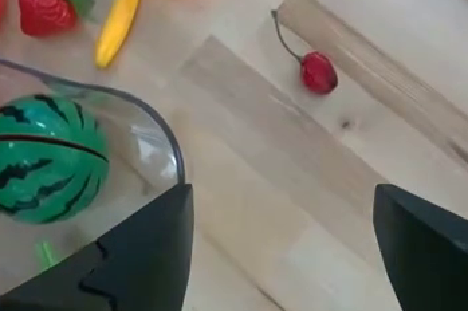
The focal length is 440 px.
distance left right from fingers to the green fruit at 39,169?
104 mm left
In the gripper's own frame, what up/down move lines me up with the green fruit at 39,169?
28 mm down
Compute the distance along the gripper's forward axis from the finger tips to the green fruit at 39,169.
approx. 75 mm
